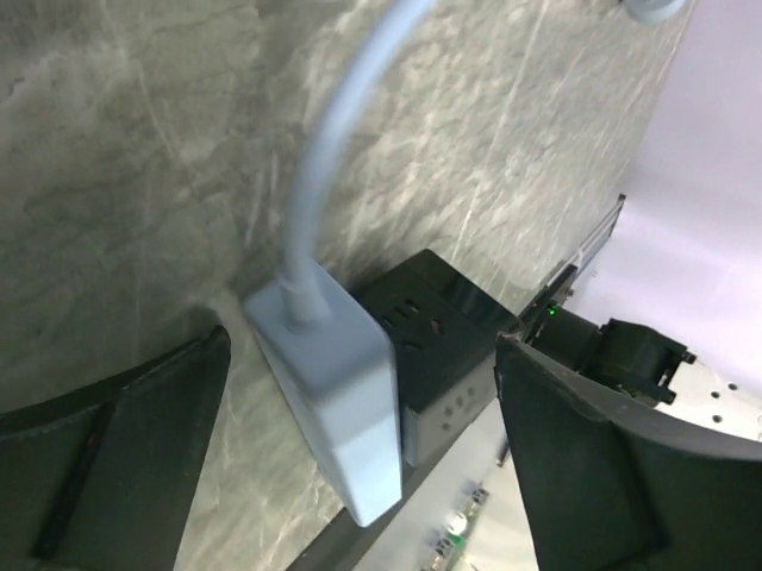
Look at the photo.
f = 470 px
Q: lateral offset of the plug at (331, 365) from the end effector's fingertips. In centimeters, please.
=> 0.6 centimetres to the left
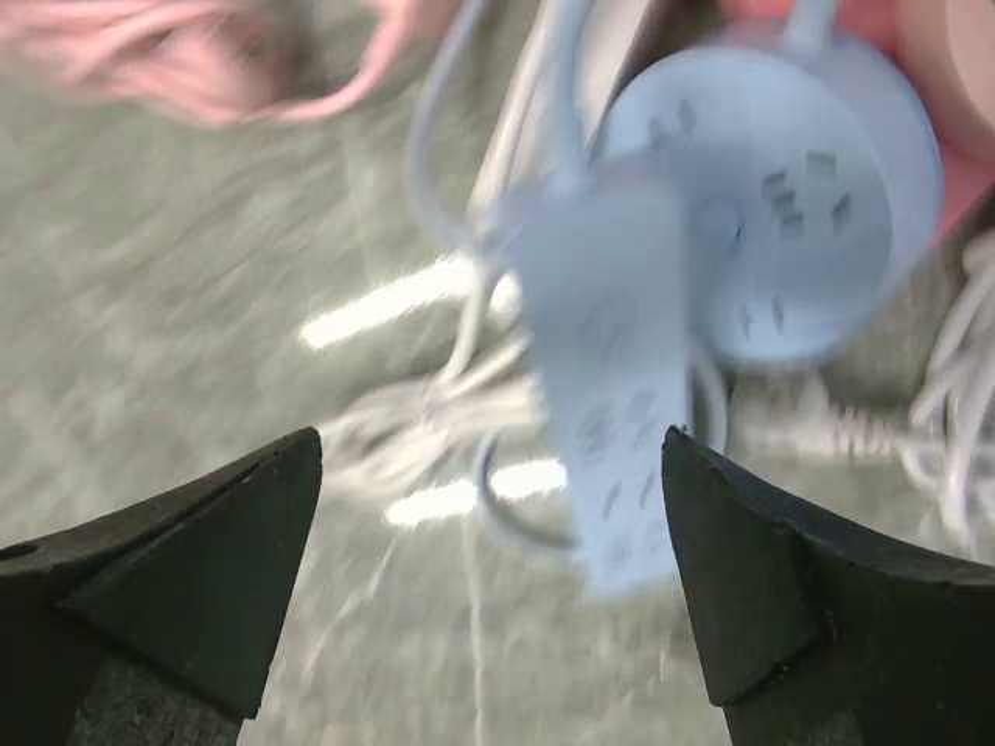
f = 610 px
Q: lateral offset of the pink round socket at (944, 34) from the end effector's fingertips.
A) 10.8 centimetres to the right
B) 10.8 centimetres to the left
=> A
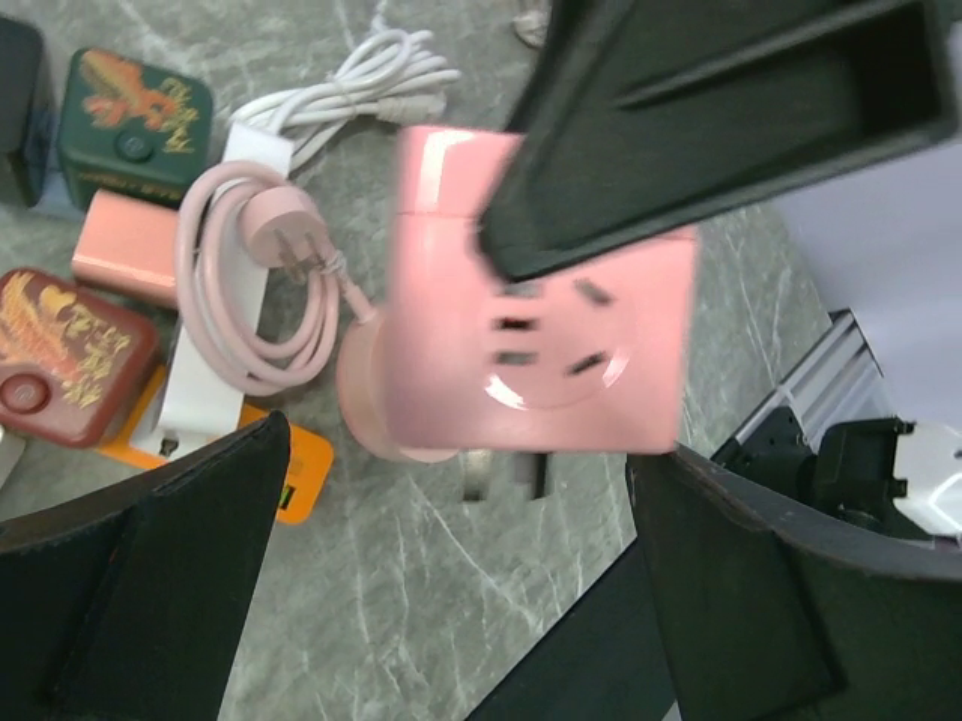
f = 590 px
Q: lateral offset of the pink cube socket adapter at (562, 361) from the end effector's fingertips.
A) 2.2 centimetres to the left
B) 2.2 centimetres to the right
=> B
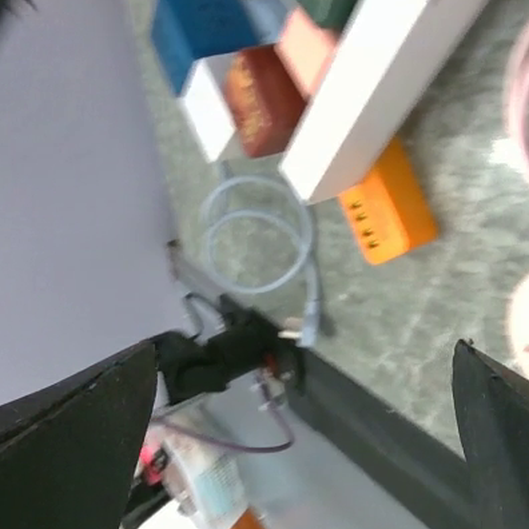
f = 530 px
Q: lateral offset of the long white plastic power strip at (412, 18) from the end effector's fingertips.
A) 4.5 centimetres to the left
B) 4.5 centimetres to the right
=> B
